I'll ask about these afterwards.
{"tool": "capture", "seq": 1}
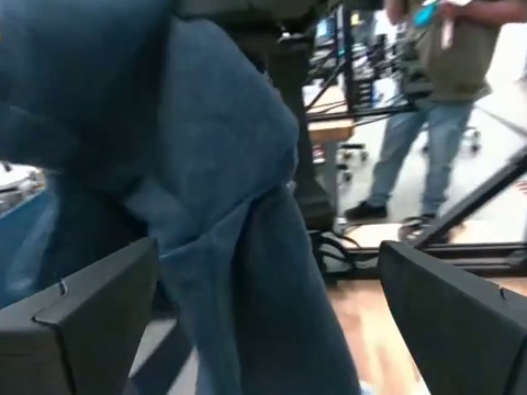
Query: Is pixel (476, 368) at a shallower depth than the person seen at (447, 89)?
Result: yes
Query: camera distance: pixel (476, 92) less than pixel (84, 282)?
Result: no
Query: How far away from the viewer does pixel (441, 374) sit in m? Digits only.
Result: 0.083
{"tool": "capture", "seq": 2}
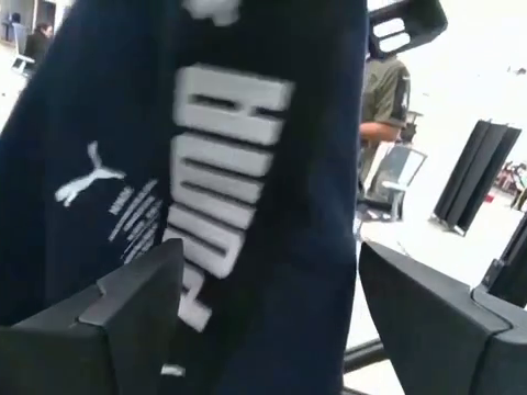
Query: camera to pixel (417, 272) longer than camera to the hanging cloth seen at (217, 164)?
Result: no
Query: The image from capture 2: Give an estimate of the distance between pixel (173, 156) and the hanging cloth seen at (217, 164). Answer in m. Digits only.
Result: 0.016
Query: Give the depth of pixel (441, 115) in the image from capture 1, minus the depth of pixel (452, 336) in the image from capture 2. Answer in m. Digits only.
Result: 2.086
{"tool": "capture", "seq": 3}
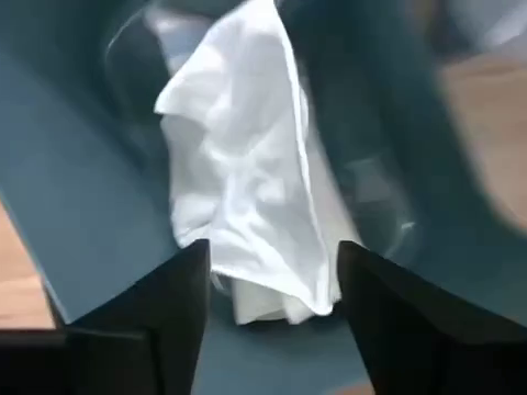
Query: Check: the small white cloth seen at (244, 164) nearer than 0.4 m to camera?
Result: yes
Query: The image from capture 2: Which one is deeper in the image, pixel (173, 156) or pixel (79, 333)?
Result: pixel (173, 156)
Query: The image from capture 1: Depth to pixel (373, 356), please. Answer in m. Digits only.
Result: 0.507
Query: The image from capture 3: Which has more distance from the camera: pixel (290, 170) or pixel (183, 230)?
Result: pixel (183, 230)
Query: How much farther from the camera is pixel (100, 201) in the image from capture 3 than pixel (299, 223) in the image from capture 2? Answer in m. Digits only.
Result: 0.074
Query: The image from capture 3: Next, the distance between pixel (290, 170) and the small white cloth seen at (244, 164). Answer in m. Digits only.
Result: 0.031
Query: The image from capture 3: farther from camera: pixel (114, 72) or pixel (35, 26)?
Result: pixel (114, 72)
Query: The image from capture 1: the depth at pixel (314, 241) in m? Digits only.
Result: 0.657
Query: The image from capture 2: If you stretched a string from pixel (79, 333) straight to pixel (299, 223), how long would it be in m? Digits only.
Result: 0.074
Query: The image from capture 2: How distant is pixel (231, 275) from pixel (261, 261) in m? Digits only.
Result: 0.011
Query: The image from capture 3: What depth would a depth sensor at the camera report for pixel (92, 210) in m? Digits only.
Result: 0.179
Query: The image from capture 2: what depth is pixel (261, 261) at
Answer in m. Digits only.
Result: 0.117
